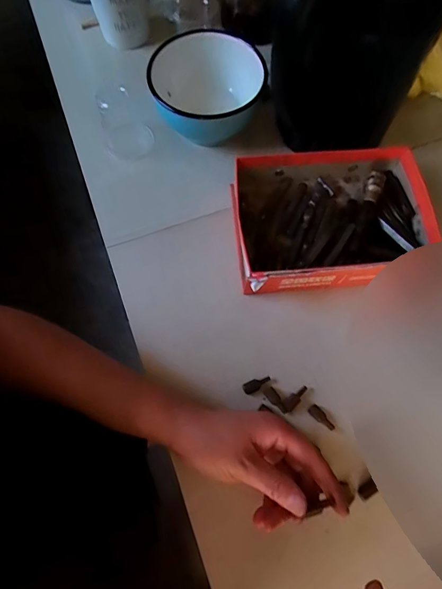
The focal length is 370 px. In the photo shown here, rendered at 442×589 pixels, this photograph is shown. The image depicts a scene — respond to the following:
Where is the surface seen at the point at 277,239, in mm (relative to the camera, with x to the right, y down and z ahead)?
(65, -63, 430)

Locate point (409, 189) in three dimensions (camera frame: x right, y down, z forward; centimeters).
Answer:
(21.7, -12.1, 42.9)

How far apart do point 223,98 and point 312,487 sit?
17.56 inches

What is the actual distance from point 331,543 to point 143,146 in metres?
0.490

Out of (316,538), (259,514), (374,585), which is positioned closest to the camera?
(374,585)

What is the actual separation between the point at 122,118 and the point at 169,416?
0.379 metres

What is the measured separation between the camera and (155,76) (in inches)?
17.00

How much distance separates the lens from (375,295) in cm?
38.8

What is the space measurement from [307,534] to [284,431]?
10.9 centimetres

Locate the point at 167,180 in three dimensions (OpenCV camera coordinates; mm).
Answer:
(-68, -146, 480)

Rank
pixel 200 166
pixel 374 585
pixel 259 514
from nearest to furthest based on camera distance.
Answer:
pixel 374 585, pixel 259 514, pixel 200 166

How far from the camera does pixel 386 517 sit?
338mm

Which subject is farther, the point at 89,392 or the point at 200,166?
the point at 200,166

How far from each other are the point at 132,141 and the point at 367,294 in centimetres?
35.3

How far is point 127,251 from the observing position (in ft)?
1.448

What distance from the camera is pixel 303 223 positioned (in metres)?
0.429

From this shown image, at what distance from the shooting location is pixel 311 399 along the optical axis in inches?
14.82

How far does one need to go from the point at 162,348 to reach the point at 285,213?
0.212m

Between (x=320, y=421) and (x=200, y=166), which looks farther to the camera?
(x=200, y=166)

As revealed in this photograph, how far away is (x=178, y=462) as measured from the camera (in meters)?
0.352

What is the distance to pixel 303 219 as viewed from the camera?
1.409 feet

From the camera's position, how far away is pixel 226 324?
42.9 cm

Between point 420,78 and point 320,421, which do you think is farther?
point 420,78
